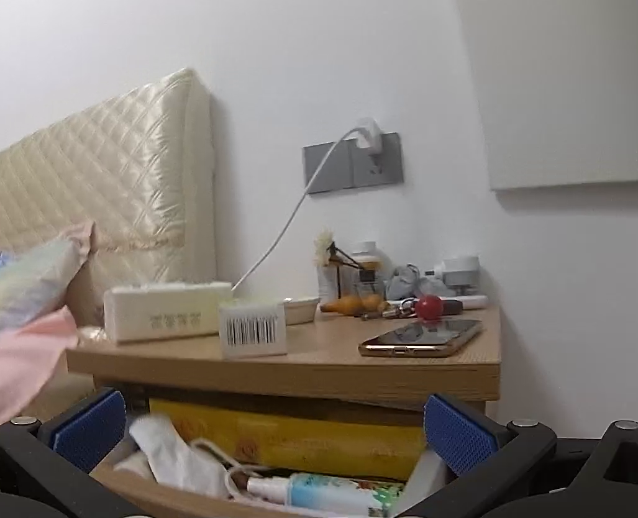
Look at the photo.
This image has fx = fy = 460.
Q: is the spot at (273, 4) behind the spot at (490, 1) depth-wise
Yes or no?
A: Yes.
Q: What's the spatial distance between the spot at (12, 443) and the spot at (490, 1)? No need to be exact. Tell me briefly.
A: Straight line: 0.84 m.
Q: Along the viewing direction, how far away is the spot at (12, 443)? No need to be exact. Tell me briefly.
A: Around 0.07 m.
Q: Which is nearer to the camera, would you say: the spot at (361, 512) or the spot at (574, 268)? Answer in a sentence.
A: The spot at (361, 512) is closest.
